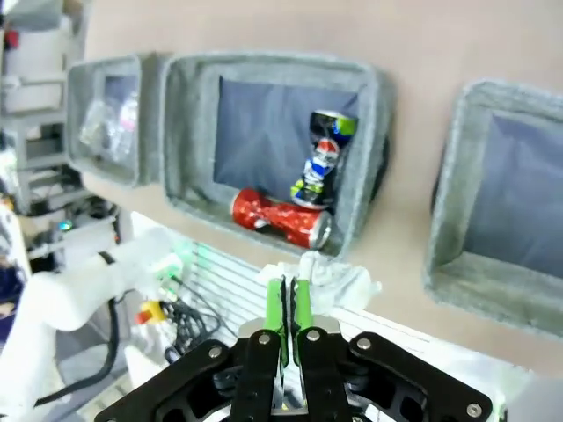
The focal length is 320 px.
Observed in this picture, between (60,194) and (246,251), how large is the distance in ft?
7.04

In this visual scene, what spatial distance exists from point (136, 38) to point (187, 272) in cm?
57.1

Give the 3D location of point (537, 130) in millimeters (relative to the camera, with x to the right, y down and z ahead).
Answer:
(271, -92, 252)

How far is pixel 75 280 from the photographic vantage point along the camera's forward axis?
0.56 metres

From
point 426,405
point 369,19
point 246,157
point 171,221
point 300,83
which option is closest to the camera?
point 426,405

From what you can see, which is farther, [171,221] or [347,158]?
[171,221]

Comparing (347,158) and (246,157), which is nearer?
(347,158)

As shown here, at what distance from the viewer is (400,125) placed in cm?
34.0

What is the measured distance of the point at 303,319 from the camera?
12.1cm

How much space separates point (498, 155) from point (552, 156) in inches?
2.68

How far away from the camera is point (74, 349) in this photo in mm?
3219

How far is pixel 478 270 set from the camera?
321 mm

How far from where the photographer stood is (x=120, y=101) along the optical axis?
0.56m

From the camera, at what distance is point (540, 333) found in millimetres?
237

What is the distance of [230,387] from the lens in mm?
97

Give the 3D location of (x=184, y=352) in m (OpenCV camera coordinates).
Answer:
(-0.293, 0.412, 0.898)

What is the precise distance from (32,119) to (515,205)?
7.277ft
